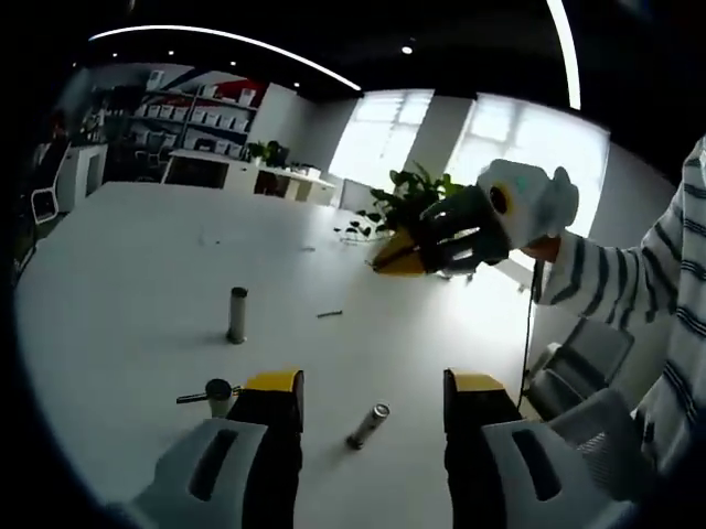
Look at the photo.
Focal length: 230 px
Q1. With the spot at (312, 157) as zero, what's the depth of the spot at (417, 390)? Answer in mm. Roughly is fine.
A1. -4196 millimetres

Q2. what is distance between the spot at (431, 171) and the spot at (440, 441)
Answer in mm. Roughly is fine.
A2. 2848 millimetres

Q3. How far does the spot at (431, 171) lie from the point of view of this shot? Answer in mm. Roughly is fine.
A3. 2594 millimetres

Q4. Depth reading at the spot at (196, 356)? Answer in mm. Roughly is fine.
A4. 184 millimetres

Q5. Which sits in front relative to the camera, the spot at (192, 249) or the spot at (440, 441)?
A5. The spot at (440, 441)

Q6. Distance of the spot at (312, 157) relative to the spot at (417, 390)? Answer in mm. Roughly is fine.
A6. 5079 millimetres

